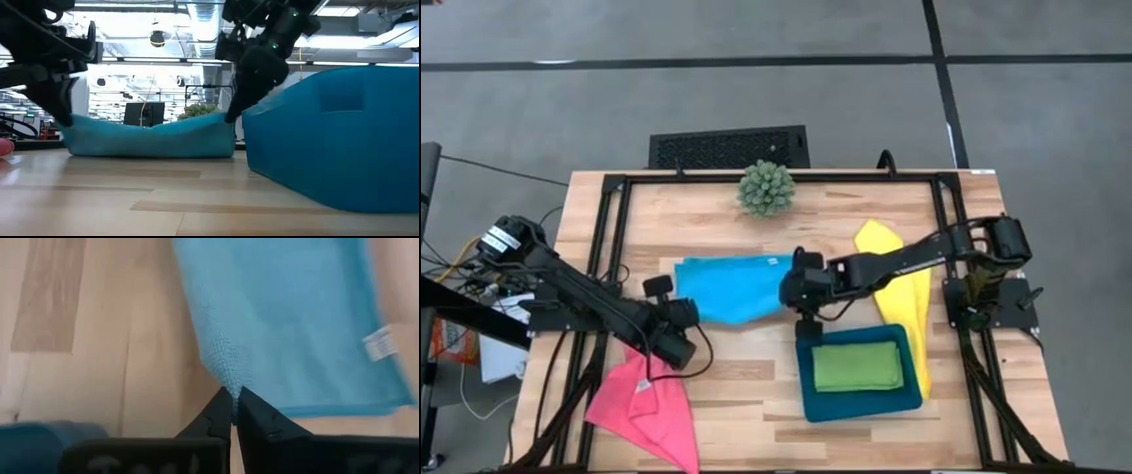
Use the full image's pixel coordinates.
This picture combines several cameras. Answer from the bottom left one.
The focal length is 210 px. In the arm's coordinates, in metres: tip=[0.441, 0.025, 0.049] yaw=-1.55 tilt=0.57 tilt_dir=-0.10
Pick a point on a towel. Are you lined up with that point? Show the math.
Towel: at (287, 323)
Where the gripper would land: (218, 396)
Gap right in the image: about 0.060 m
Gap up in the image: about 0.062 m
Image right, in the arm's axes = (cos(yaw), sin(yaw)) = (cos(-1.55), sin(-1.55)) = (0.021, -1.000)
Image up, in the arm's axes = (-sin(yaw), cos(yaw)) = (1.000, 0.021)
Move = gap right * image right + gap up * image up = 0.060 * (0.021, -1.000) + 0.062 * (1.000, 0.021) = (0.063, -0.059) m
Target = tip + move = (0.441, 0.025) + (0.063, -0.059) = (0.504, -0.034) m
Length of the move = sqrt(0.063^2 + (-0.059)^2) = 0.086 m
Lined up (within 0.02 m)? 0.086 >= 0.02, so no
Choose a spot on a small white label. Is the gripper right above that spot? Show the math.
Small white label: at (379, 342)
Where the gripper would land: (218, 396)
Gap right in the image: about 0.144 m
Gap up in the image: about 0.047 m
Image right, in the arm's axes = (cos(yaw), sin(yaw)) = (cos(-1.55), sin(-1.55)) = (0.021, -1.000)
Image up, in the arm's axes = (-sin(yaw), cos(yaw)) = (1.000, 0.021)
Move = gap right * image right + gap up * image up = 0.144 * (0.021, -1.000) + 0.047 * (1.000, 0.021) = (0.050, -0.143) m
Target = tip + move = (0.441, 0.025) + (0.050, -0.143) = (0.491, -0.118) m
Length of the move = sqrt(0.050^2 + (-0.143)^2) = 0.151 m
Lined up (within 0.02 m)? 0.151 >= 0.02, so no
